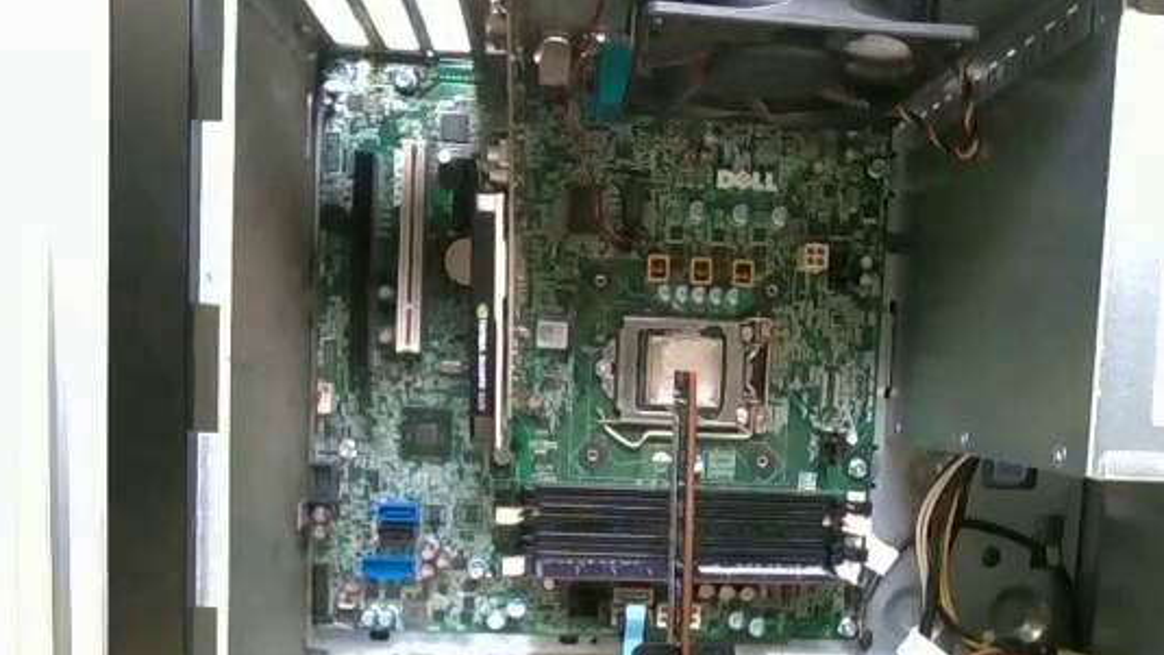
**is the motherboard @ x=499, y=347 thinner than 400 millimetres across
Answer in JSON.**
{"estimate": true}

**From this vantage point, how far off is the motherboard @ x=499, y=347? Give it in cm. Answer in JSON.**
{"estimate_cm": 30.2}

